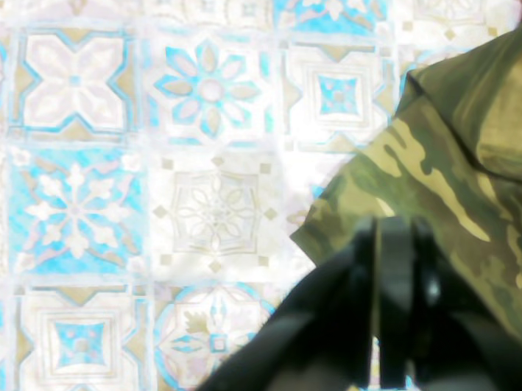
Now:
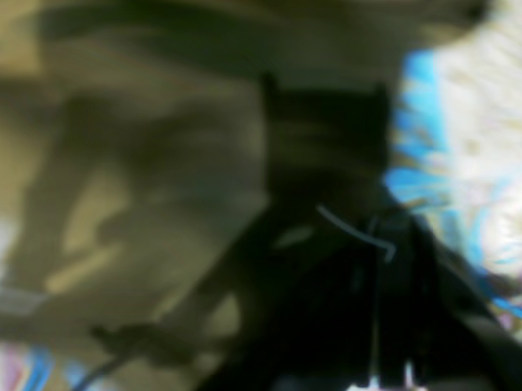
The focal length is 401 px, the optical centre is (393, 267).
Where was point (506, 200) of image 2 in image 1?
out of view
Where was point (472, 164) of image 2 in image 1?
out of view
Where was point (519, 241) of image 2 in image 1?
out of view
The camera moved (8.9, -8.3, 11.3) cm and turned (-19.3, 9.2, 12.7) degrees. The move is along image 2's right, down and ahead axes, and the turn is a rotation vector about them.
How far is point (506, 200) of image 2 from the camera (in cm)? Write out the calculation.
Same point in image 1: out of view, so can't triangulate
Depth by eye ≈ 20.0 cm
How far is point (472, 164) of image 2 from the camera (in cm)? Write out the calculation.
Same point in image 1: out of view, so can't triangulate
Depth by eye ≈ 19.1 cm
